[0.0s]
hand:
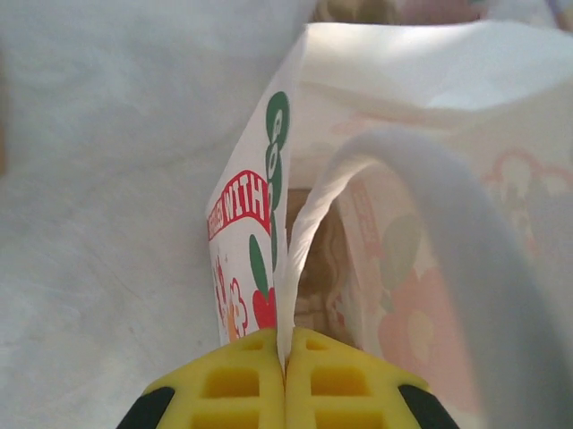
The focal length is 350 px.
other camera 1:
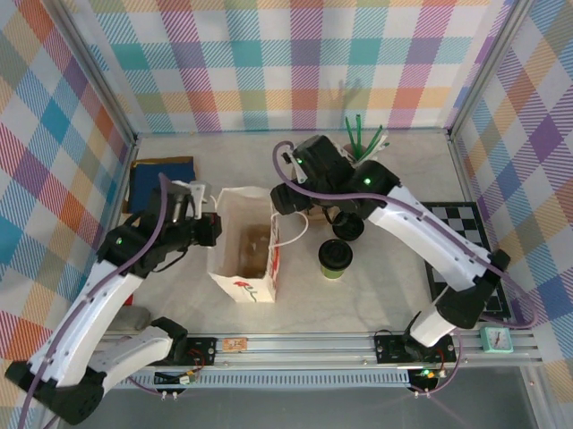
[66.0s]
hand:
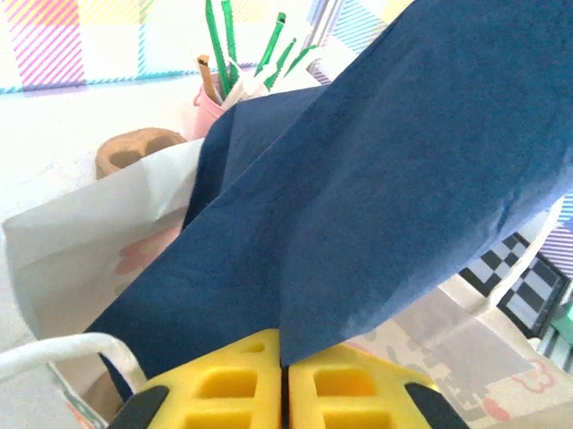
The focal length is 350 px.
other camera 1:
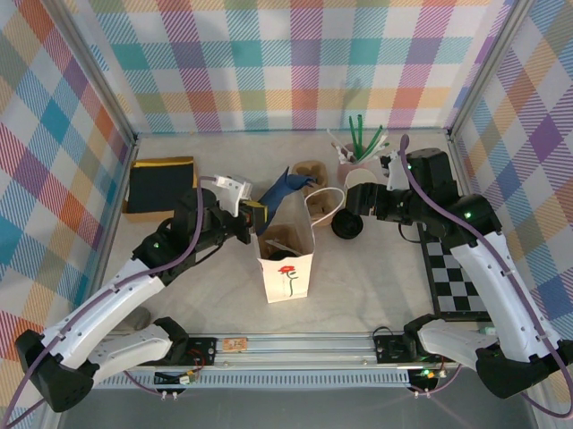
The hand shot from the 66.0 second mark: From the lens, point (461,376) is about 0.179 meters away.
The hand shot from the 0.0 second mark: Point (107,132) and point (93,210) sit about 0.082 meters from each other.
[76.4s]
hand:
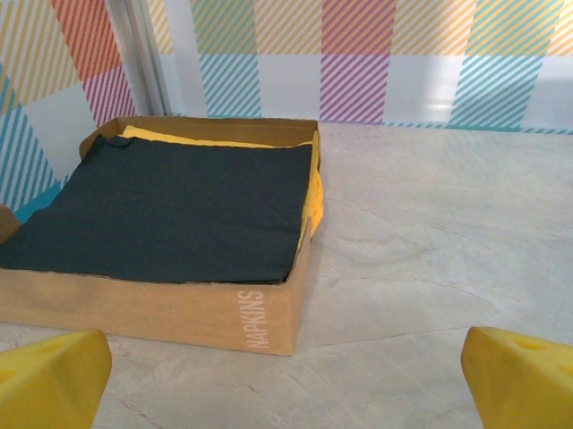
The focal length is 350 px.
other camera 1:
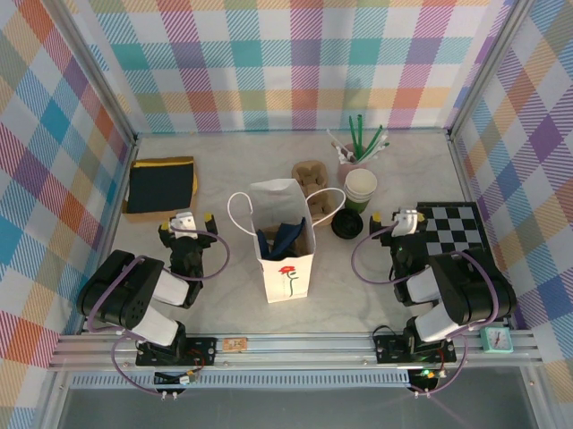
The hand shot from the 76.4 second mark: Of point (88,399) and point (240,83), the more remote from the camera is point (240,83).
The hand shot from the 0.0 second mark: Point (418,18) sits 0.438 meters from the camera.
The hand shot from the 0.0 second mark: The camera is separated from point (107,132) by 0.347 meters.
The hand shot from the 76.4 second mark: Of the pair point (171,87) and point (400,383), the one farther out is point (171,87).
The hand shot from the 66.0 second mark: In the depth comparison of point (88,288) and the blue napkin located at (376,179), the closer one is the blue napkin located at (376,179).
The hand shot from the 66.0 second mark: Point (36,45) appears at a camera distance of 0.484 meters.
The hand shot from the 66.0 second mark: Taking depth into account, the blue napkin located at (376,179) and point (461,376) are 0.158 meters apart.
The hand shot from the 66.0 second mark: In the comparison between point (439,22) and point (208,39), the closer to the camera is point (439,22).
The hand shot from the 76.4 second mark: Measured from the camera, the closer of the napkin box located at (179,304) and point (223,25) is the napkin box located at (179,304).
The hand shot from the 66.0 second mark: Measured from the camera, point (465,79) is 0.064 meters away.
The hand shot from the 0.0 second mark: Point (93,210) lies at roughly 0.323 meters from the camera.
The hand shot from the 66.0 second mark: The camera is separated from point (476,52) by 0.064 meters.
